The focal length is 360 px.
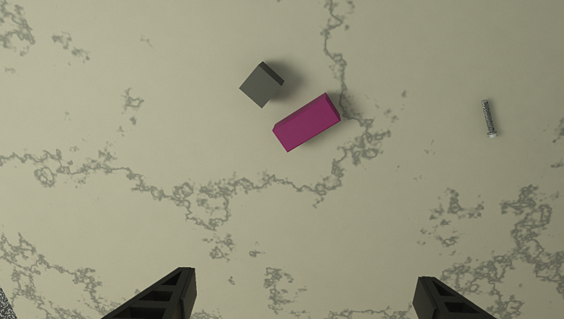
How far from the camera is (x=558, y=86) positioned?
301 millimetres

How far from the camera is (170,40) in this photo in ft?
1.048

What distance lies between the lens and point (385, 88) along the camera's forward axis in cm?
31.6

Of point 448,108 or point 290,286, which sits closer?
point 448,108

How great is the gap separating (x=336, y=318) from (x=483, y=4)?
1.126ft

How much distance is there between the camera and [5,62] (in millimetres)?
343

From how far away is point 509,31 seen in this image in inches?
11.39

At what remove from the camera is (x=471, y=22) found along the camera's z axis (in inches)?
11.41

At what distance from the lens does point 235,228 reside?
385 millimetres

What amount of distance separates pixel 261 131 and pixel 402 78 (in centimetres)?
13.2

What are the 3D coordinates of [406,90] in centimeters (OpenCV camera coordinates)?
(10.8, -6.0, 31.4)

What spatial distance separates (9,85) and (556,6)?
0.480m

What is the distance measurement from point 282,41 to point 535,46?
0.203 meters

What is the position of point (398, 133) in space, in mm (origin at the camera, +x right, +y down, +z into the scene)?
(105, -24, 329)

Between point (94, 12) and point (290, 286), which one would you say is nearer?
point (94, 12)

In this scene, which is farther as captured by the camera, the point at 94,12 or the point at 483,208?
the point at 483,208

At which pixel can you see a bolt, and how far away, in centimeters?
(489, 119), 31.1 centimeters

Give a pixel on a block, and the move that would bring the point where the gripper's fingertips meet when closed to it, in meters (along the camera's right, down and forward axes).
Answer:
(306, 122), offset (0.013, -0.077, 0.179)

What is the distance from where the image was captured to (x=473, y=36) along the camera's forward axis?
0.293m
